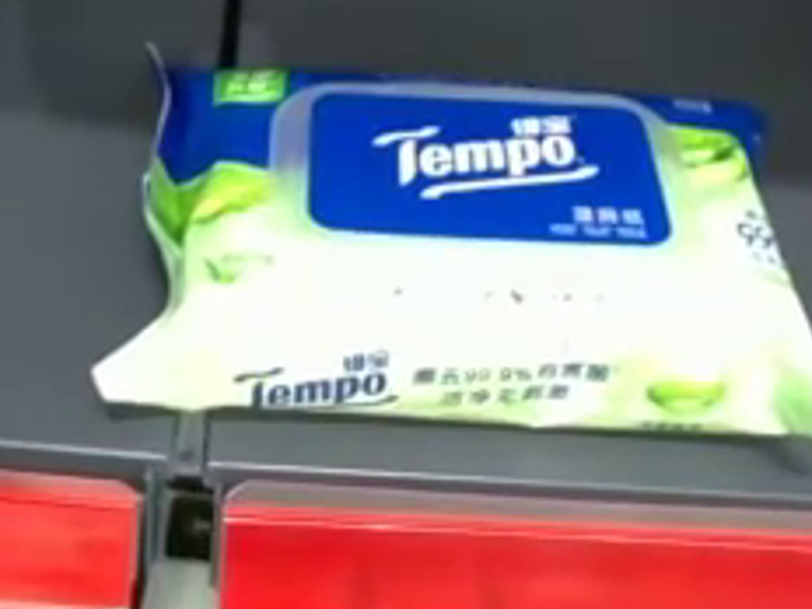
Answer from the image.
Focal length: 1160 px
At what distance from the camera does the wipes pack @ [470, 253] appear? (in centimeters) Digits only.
30.0
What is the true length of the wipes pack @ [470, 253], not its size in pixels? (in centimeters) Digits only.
17.2
